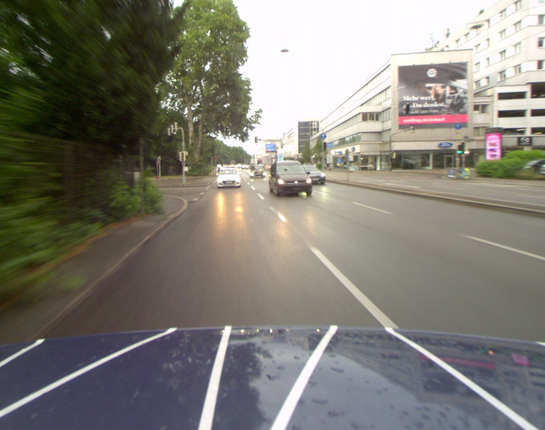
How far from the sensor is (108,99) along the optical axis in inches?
233

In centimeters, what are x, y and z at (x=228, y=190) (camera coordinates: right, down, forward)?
(-310, -164, 2082)

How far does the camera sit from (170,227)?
8767 millimetres

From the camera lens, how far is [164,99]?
48515 mm

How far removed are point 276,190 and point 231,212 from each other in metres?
5.30

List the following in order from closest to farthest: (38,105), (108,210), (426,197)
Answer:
(38,105), (108,210), (426,197)

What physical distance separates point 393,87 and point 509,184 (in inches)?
1279

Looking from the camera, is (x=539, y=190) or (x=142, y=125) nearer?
(x=142, y=125)

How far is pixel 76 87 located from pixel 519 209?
11.9 m

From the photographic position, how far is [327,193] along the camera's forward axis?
17280 mm

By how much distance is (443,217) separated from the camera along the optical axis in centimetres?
1009

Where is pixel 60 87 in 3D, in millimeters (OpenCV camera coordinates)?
(-3916, -2308, 4991)

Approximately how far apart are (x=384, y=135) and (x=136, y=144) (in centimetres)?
5617

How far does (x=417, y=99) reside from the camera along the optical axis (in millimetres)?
51002

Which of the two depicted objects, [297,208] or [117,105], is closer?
[117,105]

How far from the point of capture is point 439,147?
52104mm

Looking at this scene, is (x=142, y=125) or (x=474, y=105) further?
(x=474, y=105)

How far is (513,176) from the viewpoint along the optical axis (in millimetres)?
28188

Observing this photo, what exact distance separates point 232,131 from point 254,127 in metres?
4.35

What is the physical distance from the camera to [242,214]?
36.4 ft

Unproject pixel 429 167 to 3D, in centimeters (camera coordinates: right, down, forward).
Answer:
(2489, -804, 5477)

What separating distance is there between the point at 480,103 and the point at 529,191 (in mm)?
40817

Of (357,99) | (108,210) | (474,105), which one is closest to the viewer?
(108,210)
